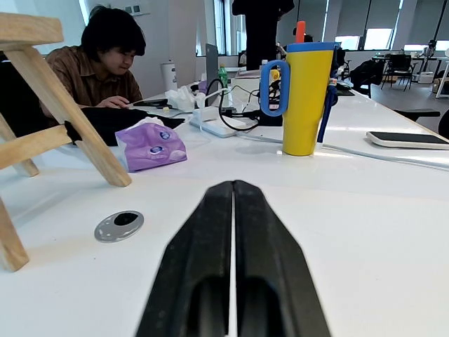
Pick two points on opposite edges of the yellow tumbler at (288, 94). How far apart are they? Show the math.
Real size ≈ 12.1 cm
Edges: (260, 90), (324, 100)
Size in the image = √((324 - 260)² + (100 - 90)²) = 65 px
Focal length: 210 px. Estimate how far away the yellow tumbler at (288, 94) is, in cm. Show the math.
Depth = focal length · real size / size in the image = 210 · 12.1 / 65 = 39.1 cm
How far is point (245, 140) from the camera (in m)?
0.568
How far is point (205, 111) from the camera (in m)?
0.633
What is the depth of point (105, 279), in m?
0.210
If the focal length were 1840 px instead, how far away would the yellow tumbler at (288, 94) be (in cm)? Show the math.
Depth = focal length · real size / size in the image = 1840 · 12.1 / 65 = 342.5 cm
